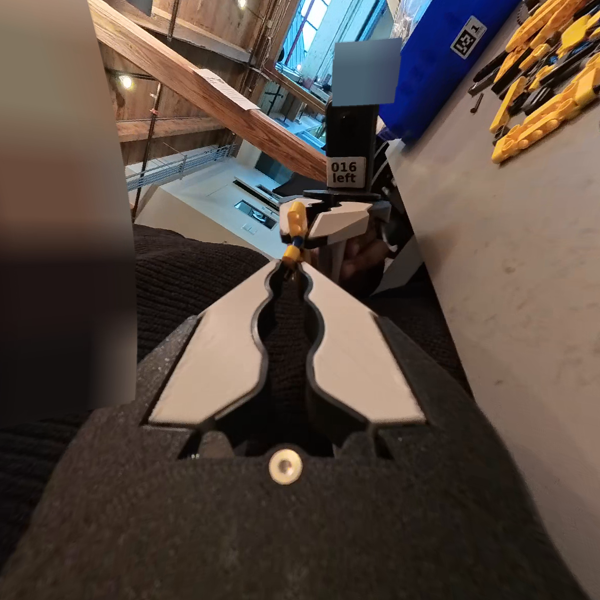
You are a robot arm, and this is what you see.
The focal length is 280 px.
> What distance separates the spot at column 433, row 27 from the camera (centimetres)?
38.7
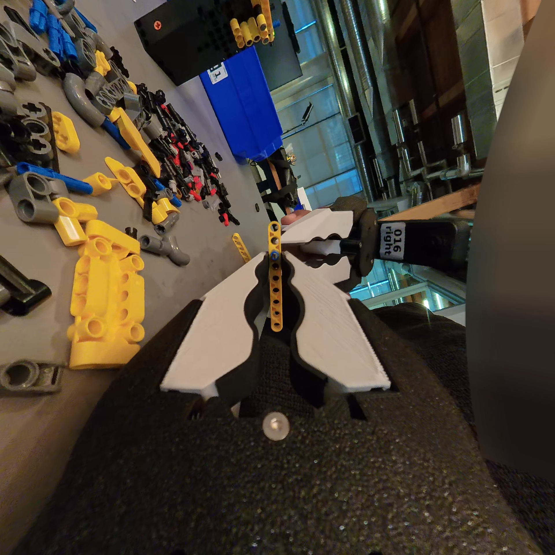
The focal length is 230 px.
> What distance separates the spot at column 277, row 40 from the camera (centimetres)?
445.8
